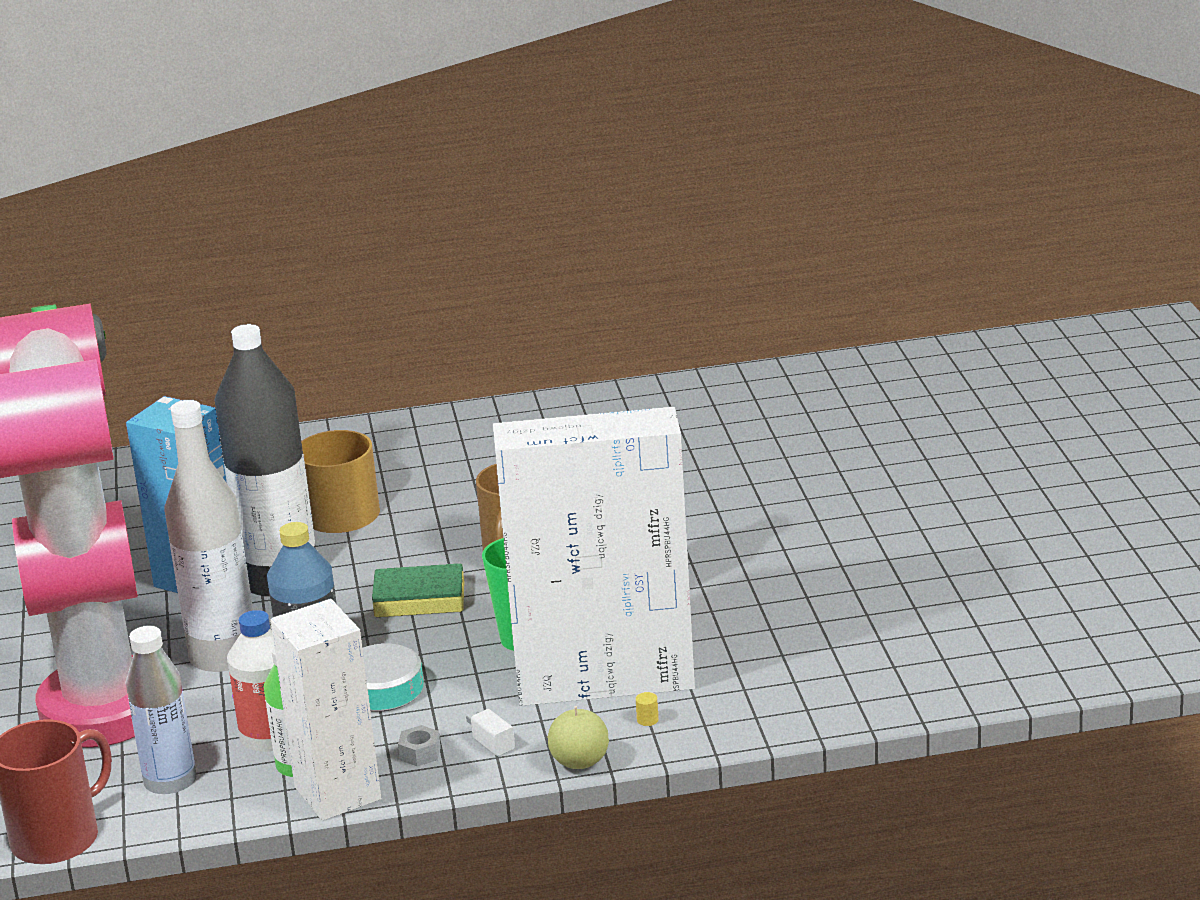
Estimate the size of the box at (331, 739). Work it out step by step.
Physical span ≈ 21.0 cm
Endpoints: (312, 605), (342, 812)
Span in pixels = √((342 − 312)² + (812 − 605)²) = 209 px
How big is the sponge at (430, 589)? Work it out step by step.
Physical span ≈ 10.1 cm
Endpoints: (372, 593), (463, 587)
Span in pixels = √((463 − 372)² + (593 − 587)²) = 91 px
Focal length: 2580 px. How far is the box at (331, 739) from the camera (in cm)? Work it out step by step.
Depth = focal length × physical span / span in pixels = 2580 × 21.0 / 209 = 259.2 cm
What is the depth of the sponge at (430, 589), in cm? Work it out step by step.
Depth = focal length × physical span / span in pixels = 2580 × 10.1 / 91 = 286.4 cm
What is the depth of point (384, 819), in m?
2.525
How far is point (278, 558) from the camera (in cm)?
269.6
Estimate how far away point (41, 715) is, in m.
2.675
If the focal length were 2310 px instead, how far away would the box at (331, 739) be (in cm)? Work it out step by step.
Depth = focal length × physical span / span in pixels = 2310 × 21.0 / 209 = 232.1 cm
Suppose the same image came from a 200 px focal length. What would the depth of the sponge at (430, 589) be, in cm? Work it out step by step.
Depth = focal length × physical span / span in pixels = 200 × 10.1 / 91 = 22.2 cm
